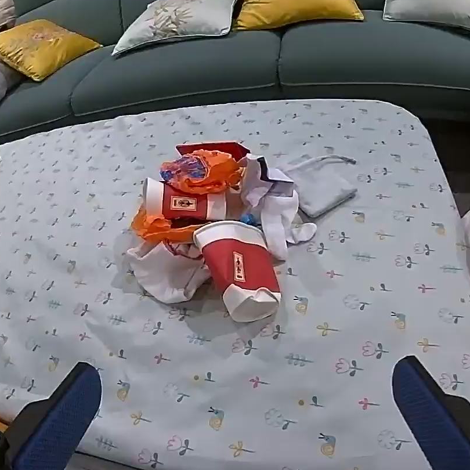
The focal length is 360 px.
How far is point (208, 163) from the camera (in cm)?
42.2
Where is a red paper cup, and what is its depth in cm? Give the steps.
Pixel: (237, 258)
Endpoints: (220, 221), (266, 316)
Size in the image = sqrt((266 - 220)**2 + (316 - 221)**2) = 106 px
Real size ~ 10.1 cm
Depth = focal length * real size / size in the image = 360 * 10.1 / 106 = 34.3 cm
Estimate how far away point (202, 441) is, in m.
0.28
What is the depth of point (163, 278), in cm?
37.0
